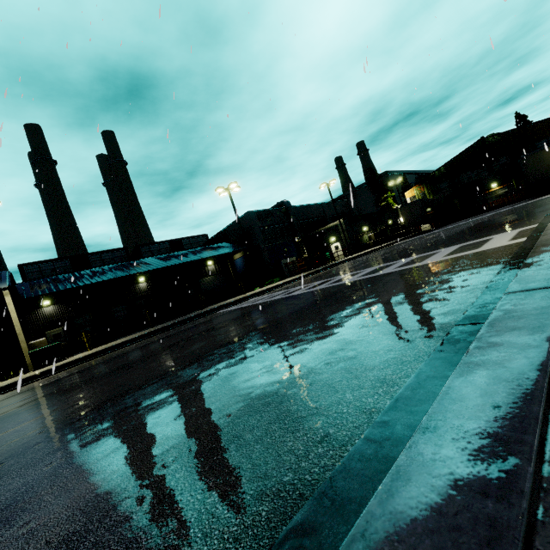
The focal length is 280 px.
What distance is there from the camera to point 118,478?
6.15 feet

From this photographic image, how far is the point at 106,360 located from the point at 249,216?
94.3 ft

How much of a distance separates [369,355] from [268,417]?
1.08 meters

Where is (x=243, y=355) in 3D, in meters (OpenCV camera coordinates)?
(-0.46, 1.19, 4.07)

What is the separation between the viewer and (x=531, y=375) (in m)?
1.05

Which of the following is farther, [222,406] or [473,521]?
[222,406]

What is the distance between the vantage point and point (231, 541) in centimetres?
111

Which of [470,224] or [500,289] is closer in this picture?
[500,289]

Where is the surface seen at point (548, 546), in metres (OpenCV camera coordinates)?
(0.55, 0.55, 0.56)

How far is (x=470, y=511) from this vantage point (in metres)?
0.65

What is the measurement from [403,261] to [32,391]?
12.6 metres

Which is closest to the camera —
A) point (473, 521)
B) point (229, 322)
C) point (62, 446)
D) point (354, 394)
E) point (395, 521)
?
point (473, 521)

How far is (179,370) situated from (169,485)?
10.0 feet

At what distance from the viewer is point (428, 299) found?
3.71m

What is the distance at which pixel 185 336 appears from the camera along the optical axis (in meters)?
9.31

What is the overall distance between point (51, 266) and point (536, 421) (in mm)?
39904

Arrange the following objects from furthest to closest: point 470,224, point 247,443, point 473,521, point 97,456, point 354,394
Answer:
point 470,224 → point 97,456 → point 354,394 → point 247,443 → point 473,521

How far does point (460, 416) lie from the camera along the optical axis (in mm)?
962

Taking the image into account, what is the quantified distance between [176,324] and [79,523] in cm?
1483

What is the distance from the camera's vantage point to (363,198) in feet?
234

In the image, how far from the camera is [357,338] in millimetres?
3111

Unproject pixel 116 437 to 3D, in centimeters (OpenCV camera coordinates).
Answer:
(-149, 153, 259)
